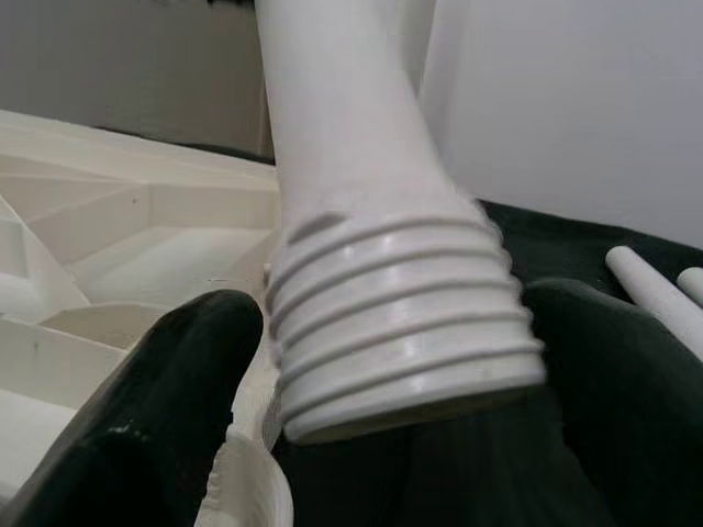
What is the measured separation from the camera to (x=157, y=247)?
0.898 feet

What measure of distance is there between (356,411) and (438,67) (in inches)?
20.98

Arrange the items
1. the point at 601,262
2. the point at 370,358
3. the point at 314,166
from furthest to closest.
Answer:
the point at 601,262, the point at 314,166, the point at 370,358

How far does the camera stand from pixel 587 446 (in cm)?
7.1

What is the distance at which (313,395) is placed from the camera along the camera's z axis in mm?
67

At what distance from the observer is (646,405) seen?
0.06 metres

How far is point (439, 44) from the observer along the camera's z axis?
0.52m

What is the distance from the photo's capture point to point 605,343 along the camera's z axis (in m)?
0.07

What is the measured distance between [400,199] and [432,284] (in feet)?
0.06

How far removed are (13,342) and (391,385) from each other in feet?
0.49

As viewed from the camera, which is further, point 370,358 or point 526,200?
point 526,200

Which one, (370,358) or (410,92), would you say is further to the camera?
(410,92)

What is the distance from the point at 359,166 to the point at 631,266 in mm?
363

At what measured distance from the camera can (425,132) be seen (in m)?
0.10

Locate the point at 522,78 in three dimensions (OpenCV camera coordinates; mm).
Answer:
(193, -201, 495)

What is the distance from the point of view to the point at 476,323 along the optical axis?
6.8 cm

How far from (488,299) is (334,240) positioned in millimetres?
27

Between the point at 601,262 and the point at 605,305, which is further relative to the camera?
the point at 601,262

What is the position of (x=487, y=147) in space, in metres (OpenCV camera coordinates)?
(0.162, -0.130, 0.527)

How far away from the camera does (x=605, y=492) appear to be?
69 millimetres

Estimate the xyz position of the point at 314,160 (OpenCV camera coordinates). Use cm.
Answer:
(-0.7, -1.9, 8.8)

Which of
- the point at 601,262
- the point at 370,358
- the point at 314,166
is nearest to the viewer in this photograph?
the point at 370,358
